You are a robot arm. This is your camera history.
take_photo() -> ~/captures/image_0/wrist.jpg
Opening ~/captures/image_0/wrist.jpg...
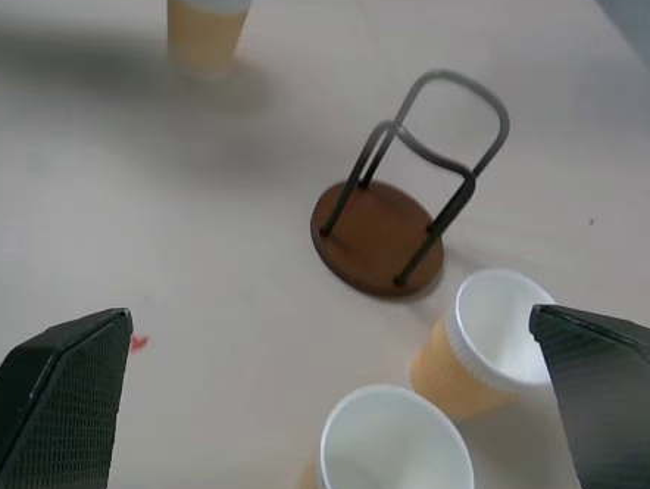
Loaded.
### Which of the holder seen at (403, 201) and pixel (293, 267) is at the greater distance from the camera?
The holder seen at (403, 201).

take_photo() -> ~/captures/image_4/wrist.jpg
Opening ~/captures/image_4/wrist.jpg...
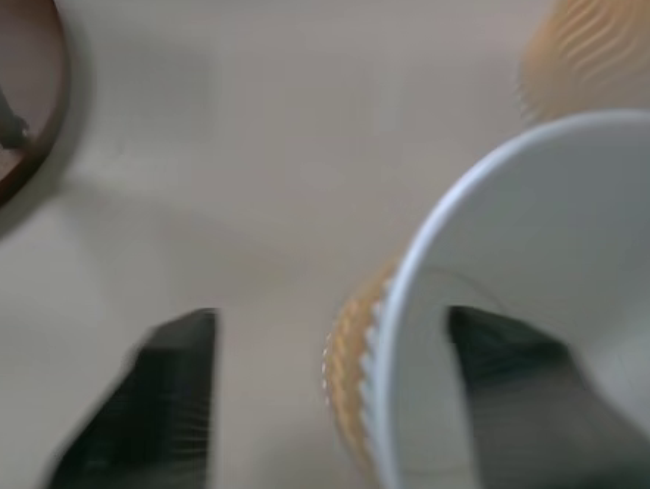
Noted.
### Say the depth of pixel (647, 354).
13.2 cm.

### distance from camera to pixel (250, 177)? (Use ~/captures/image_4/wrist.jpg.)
17.6 cm.

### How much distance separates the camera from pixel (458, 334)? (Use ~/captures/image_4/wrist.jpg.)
9.3 cm.

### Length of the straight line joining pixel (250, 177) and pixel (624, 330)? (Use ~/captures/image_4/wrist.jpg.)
10.6 cm.

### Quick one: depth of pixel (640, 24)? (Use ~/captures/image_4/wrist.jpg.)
15.4 cm.

